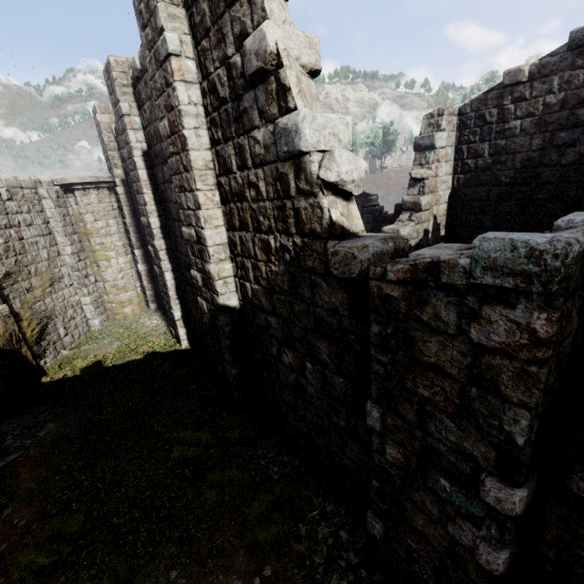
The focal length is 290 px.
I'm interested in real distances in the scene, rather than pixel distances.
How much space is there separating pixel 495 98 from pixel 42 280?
53.9ft

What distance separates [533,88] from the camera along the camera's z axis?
8461 mm

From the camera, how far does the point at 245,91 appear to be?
392 cm

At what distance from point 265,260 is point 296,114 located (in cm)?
214

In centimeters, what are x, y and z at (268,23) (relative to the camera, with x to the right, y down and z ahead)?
(-25, -293, 318)

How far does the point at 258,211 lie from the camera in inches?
177

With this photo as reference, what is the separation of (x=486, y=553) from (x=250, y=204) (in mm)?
4725

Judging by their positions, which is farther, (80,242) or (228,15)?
(80,242)

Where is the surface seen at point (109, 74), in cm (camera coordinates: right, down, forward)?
(-487, -580, 778)

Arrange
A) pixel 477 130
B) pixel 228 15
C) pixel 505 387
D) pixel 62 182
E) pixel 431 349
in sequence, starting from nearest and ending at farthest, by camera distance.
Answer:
pixel 505 387 → pixel 431 349 → pixel 228 15 → pixel 477 130 → pixel 62 182

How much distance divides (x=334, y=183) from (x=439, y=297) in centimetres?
177

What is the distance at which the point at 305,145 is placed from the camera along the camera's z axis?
10.8 feet

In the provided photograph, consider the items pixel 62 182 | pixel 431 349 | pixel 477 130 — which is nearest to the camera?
pixel 431 349

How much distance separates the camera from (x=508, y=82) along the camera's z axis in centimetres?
880

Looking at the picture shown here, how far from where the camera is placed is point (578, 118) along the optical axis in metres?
7.92

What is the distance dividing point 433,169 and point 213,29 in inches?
328

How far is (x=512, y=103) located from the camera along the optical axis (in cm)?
891

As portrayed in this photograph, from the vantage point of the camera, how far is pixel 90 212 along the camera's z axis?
1202 centimetres

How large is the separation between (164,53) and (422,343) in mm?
5635

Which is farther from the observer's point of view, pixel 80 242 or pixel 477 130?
pixel 80 242

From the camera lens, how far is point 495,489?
216 cm

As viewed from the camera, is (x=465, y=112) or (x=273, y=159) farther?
(x=465, y=112)

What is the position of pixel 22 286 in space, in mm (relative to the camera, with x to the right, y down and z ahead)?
(-8845, -165, 9578)
